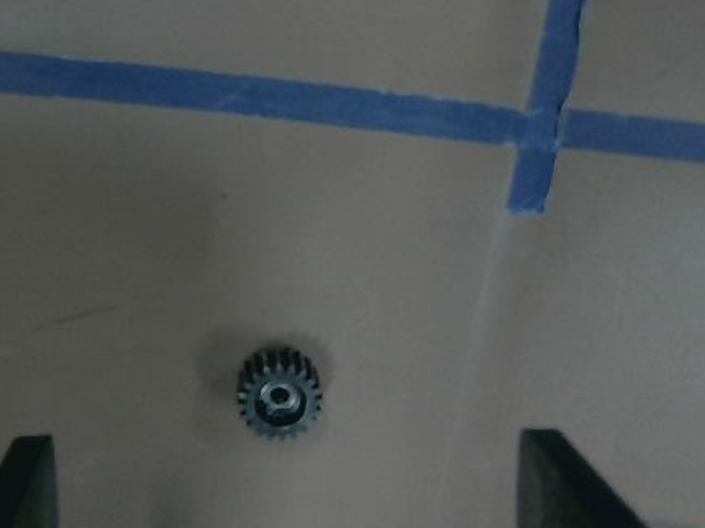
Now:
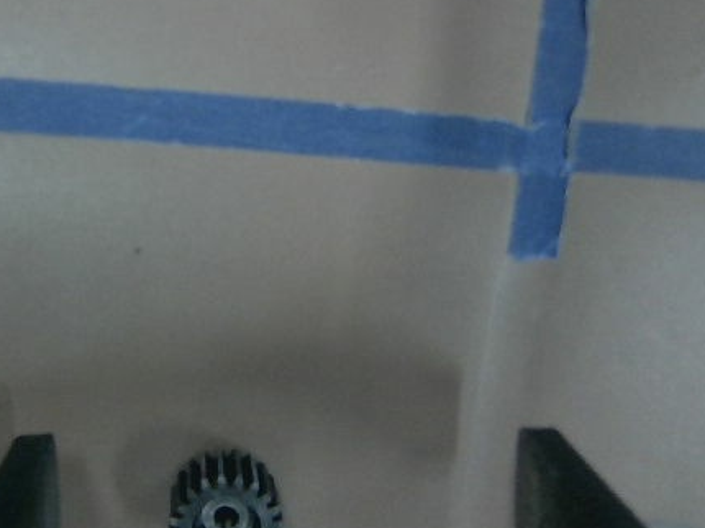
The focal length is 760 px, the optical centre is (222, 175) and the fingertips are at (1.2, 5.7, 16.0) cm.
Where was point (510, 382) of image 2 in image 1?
[502, 306]
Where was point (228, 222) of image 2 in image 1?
[293, 177]
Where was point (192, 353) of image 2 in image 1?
[259, 274]
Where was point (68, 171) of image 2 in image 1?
[173, 134]
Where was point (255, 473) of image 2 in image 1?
[303, 364]
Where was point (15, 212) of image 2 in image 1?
[133, 163]
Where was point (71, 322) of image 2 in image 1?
[169, 247]
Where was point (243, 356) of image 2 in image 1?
[298, 278]
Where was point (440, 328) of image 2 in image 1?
[450, 263]
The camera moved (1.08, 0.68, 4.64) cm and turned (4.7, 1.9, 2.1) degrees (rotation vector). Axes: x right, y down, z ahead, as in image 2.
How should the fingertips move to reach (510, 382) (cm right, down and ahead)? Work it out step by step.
Match in image 1: (502, 306)
Lens distortion: small
Corrected for the turn = (502, 306) rotated by (-4.7, -1.9, -2.1) degrees = (484, 359)
Shift in x = 484 - 510 = -26 px
Pixels from centre = 484 - 222 = 262 px
Depth = (focal length * move right - pixels from centre * move ahead) / shift = (760 * 1.08 - 262 * 4.64) / (-26) = (820.8 - 1215.68) / (-26) = -394.88 / (-26) = 15.2 cm
Right of the camera = (x - centre x) * depth / focal length = (510 - 222) * 15.2 / 760 = 5.8 cm
Down from the camera = (y - centre y) * depth / focal length = (382 - 175) * 15.2 / 760 = 4.1 cm
Offset = (right, down, depth) - fingertips = (5.8, 4.1, 15.2) - (1.2, 5.7, 16.0) = (4.6, -1.6, -0.8) cm
If I closed now, would that point be between the fingertips? maybe
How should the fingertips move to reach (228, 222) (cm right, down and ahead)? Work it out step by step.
Match in image 1: (293, 177)
Lens distortion: small
Corrected for the turn = (293, 177) rotated by (-4.7, -1.9, -2.1) degrees = (269, 237)
Shift in x = 269 - 228 = 41 px
Pixels from centre = 269 - 222 = 47 px
Depth = (focal length * move right - pixels from centre * move ahead) / shift = (760 * 1.08 - 47 * 4.64) / 41 = (820.8 - 218.08) / 41 = 602.72 / 41 = 14.7 cm
Right of the camera = (x - centre x) * depth / focal length = (228 - 222) * 14.7 / 760 = 0.1 cm
Down from the camera = (y - centre y) * depth / focal length = (222 - 175) * 14.7 / 760 = 0.9 cm
Offset = (right, down, depth) - fingertips = (0.1, 0.9, 14.7) - (1.2, 5.7, 16.0) = (-1.1, -4.8, -1.3) cm
If I closed now, would that point be between the fingertips? no
